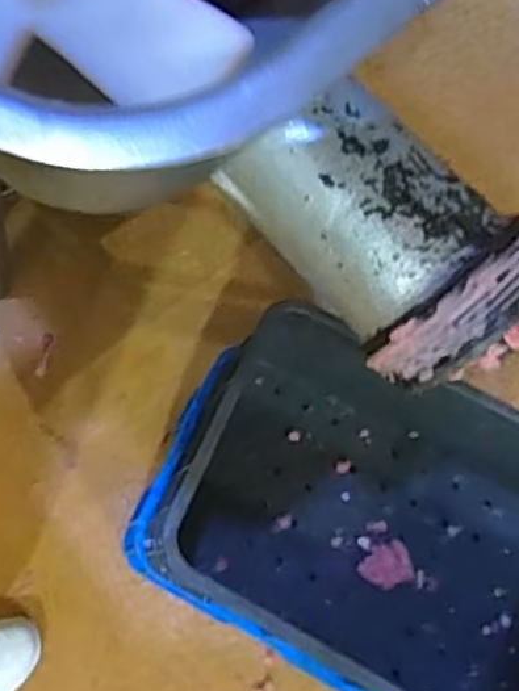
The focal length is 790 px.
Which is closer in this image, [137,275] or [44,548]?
[44,548]

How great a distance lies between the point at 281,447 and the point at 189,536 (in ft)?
0.619

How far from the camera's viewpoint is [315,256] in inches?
26.89

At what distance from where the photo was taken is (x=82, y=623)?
4.328 ft

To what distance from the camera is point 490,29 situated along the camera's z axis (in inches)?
72.86

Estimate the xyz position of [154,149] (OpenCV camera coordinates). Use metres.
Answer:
(-0.034, -0.063, 0.247)

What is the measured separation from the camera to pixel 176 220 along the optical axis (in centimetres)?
150.7

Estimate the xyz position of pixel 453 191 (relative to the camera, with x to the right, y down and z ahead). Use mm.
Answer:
(153, -129, 667)

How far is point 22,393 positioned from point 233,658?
1.771ft

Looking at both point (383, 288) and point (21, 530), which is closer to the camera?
point (383, 288)

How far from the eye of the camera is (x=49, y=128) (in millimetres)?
247

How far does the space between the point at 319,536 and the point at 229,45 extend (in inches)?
38.74

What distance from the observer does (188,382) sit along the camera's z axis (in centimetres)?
148.3

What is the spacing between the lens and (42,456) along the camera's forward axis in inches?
54.96

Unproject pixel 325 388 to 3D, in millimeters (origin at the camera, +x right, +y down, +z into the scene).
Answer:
(88, 54, 1241)

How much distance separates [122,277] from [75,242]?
112 millimetres

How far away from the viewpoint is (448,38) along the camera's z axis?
1820mm

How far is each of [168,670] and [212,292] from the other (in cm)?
62.7

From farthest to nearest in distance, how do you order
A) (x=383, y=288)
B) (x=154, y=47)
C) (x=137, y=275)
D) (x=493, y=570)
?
(x=137, y=275) → (x=493, y=570) → (x=383, y=288) → (x=154, y=47)

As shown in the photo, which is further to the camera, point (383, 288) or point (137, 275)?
point (137, 275)

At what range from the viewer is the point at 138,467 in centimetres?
142.3

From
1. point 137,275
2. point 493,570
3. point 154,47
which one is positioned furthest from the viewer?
point 137,275

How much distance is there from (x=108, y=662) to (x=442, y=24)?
58.03 inches
